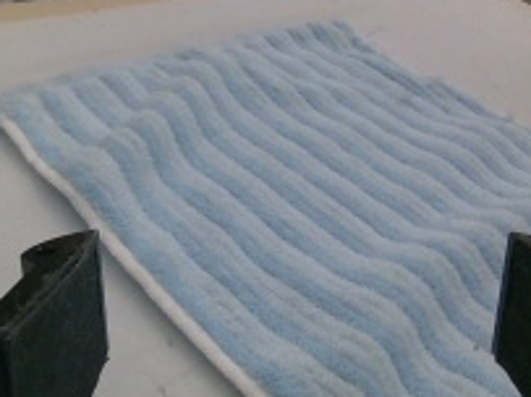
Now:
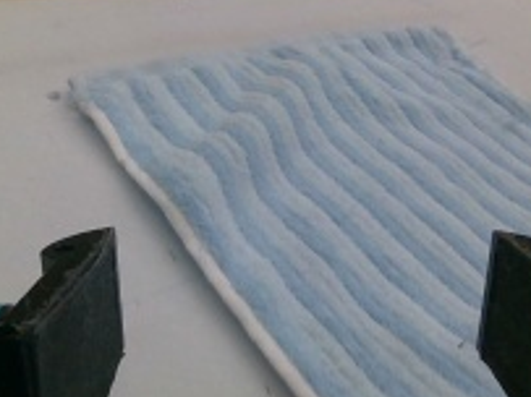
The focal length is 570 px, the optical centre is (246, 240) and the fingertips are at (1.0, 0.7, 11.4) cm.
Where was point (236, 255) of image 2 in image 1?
[138, 231]
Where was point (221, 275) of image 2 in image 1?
[123, 249]
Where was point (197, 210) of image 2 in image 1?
[100, 195]
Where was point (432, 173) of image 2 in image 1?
[329, 146]
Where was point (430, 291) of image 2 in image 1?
[324, 246]
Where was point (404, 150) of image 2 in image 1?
[302, 129]
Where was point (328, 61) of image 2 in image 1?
[229, 58]
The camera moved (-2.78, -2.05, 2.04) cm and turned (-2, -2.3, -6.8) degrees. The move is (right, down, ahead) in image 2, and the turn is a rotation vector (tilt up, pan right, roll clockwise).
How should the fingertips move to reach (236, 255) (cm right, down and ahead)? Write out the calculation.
Match in image 1: (138, 231)
Lens distortion: small
Corrected for the turn = (138, 231) rotated by (2, 2.3, 6.8) degrees = (164, 200)
Disparity in x = 164 - 236 = -72 px
Pixels from centre = 164 - 246 = -82 px
Depth = (focal length * move right - pixels from centre * move ahead) / disparity = (570 * (-2.78) - (-82) * 2.04) / (-72) = (-1584.6 - (-167.28)) / (-72) = -1417.32 / (-72) = 19.7 cm
Right of the camera = (x - centre x) * depth / focal length = (236 - 246) * 19.7 / 570 = -0.3 cm
Down from the camera = (y - centre y) * depth / focal length = (255 - 240) * 19.7 / 570 = 0.5 cm
Offset = (right, down, depth) - fingertips = (-0.3, 0.5, 19.7) - (1.0, 0.7, 11.4) = (-1.3, -0.2, 8.3) cm
Between the fingers? no
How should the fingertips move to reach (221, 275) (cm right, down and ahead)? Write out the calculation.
Match in image 1: (123, 249)
Lens distortion: small
Corrected for the turn = (123, 249) rotated by (2, 2.3, 6.8) degrees = (148, 216)
Disparity in x = 148 - 221 = -73 px
Pixels from centre = 148 - 246 = -98 px
Depth = (focal length * move right - pixels from centre * move ahead) / disparity = (570 * (-2.78) - (-98) * 2.04) / (-73) = (-1584.6 - (-199.92)) / (-73) = -1384.68 / (-73) = 19.0 cm
Right of the camera = (x - centre x) * depth / focal length = (221 - 246) * 19.0 / 570 = -0.8 cm
Down from the camera = (y - centre y) * depth / focal length = (275 - 240) * 19.0 / 570 = 1.2 cm
Offset = (right, down, depth) - fingertips = (-0.8, 1.2, 19.0) - (1.0, 0.7, 11.4) = (-1.8, 0.5, 7.6) cm
Between the fingers? no
